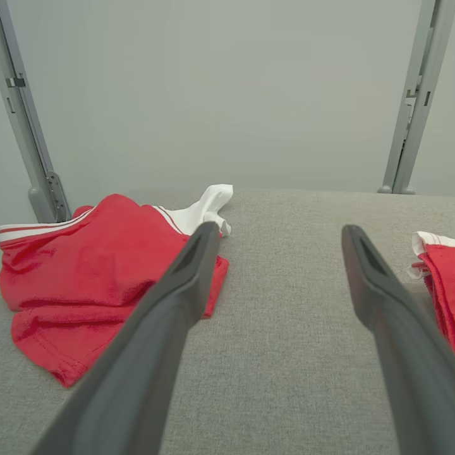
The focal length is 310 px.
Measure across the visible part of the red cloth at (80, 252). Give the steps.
True size ≈ 19.1 cm
Edge pixels: (13, 339), (123, 197)
Size in the image = √((123 - 13)² + (339 - 197)²) = 180 px
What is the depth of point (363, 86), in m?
0.76
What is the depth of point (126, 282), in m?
0.26
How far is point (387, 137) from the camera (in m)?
0.82
